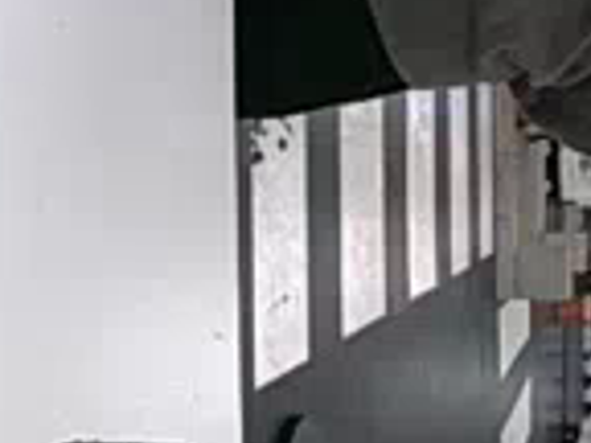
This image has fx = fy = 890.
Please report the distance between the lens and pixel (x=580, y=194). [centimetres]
894.4 centimetres.
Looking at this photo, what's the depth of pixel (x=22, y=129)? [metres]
0.458 metres.
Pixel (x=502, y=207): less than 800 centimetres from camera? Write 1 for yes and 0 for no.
1
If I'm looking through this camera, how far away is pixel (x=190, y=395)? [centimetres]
60.8 centimetres.
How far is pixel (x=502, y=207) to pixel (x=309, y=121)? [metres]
3.899 metres.
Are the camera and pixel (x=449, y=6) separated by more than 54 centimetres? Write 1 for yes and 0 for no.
1
